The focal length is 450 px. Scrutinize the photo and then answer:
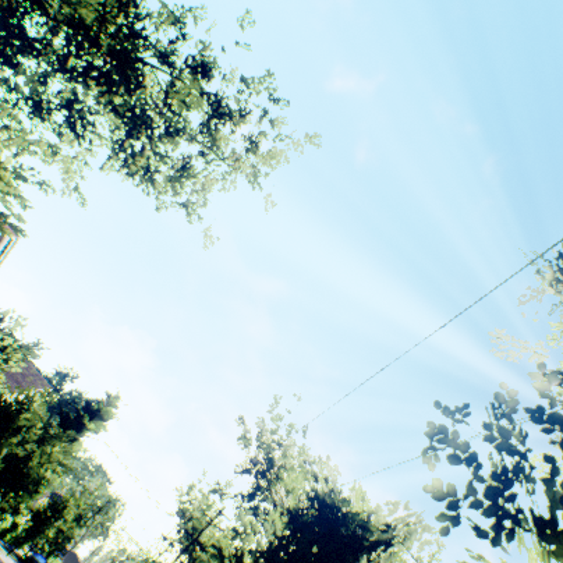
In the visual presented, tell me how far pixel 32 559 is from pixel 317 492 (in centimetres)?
5095

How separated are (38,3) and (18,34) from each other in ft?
7.58

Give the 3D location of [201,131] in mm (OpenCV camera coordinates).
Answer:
(-2455, -4719, 15236)

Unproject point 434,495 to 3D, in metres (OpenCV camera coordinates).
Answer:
(0.68, 0.95, 1.83)

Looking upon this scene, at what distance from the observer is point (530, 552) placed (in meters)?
1.92

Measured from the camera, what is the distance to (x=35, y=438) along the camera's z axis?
21.0 m

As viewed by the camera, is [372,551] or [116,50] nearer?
[372,551]

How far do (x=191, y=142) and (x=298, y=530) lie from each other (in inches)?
477

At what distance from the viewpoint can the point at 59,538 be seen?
145 feet

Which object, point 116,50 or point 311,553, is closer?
point 311,553

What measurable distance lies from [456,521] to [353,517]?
5.85 meters

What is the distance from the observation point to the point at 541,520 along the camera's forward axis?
1640 mm

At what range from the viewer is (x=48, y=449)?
26861mm

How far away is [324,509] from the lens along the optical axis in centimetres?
736

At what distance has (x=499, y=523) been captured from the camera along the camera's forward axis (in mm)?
1687

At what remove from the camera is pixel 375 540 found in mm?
7096

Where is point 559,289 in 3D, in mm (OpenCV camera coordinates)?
(6091, 181, 9208)

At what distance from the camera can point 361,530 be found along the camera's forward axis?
6.95m

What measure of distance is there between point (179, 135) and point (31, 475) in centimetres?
2119

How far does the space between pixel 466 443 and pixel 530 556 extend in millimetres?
694
